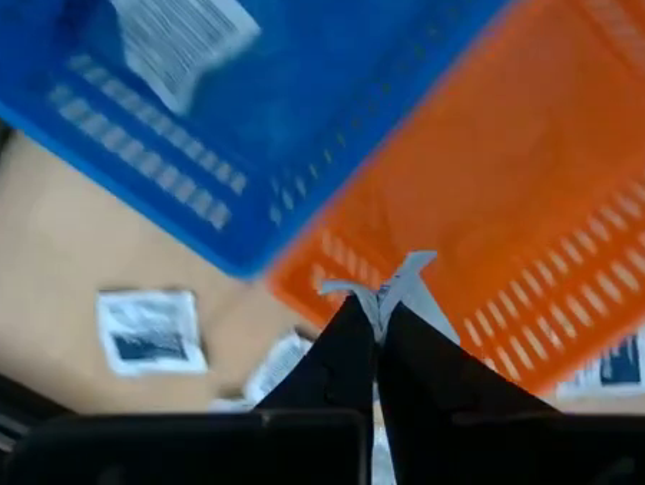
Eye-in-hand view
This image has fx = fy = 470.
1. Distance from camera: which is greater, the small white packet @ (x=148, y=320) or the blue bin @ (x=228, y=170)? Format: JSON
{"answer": "small white packet"}
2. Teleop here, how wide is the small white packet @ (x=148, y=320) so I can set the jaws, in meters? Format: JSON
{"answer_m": 0.049}
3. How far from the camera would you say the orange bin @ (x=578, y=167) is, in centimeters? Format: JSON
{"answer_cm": 18.8}
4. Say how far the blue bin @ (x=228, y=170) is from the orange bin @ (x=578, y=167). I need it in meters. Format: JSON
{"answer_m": 0.141}
